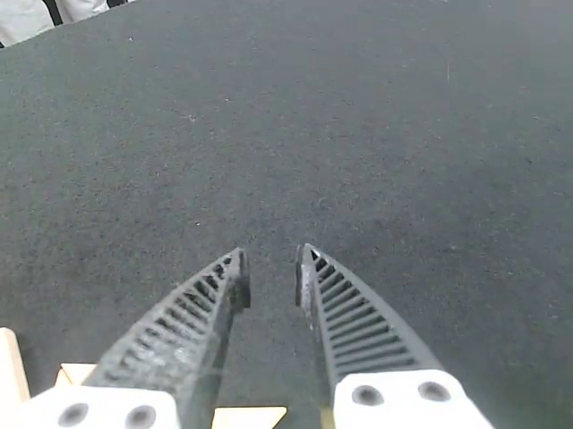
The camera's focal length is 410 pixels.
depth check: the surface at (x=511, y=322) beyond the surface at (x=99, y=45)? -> no
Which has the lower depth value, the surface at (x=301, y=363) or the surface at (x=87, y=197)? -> surface at (x=301, y=363)
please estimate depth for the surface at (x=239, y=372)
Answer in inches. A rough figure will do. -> 7
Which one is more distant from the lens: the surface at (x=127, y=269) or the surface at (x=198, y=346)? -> surface at (x=127, y=269)
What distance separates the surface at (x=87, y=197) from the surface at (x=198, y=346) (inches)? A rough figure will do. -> 8
